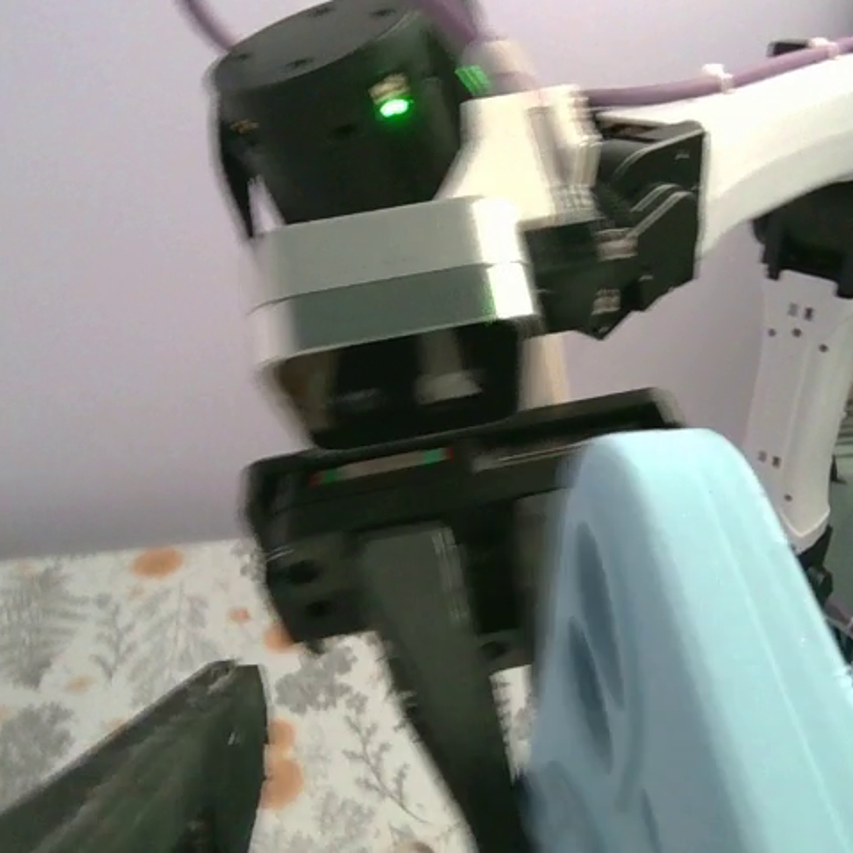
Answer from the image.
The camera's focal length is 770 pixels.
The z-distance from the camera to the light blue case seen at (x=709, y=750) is 6.5 centimetres.
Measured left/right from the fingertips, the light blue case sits 1.8 centimetres right.
